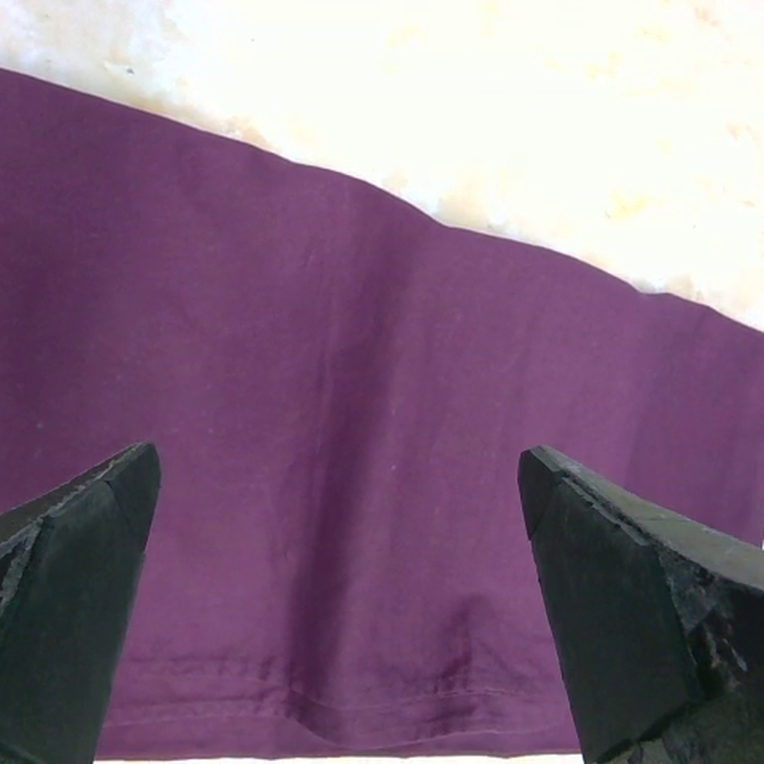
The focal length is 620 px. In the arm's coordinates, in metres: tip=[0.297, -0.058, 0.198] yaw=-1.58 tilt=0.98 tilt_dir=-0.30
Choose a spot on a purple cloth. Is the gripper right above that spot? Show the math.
Purple cloth: at (339, 365)
Spot straight below the gripper: (204, 437)
Gap right in the image ≈ 0.074 m
Gap up in the image ≈ 0.039 m
Image right, in the arm's axes = (cos(yaw), sin(yaw)) = (cos(-1.58), sin(-1.58)) = (-0.009, -1.000)
Image up, in the arm's axes = (-sin(yaw), cos(yaw)) = (1.000, -0.009)
Move = gap right × image right + gap up × image up = 0.074 × (-0.009, -1.000) + 0.039 × (1.000, -0.009) = (0.038, -0.074) m
New position = tip + move = (0.297, -0.058) + (0.038, -0.074) = (0.335, -0.132) m
Length of the move = √(0.038² + (-0.074)²) = 0.083 m
Lined up (within 0.02 m)? 0.083 ≥ 0.02, so no
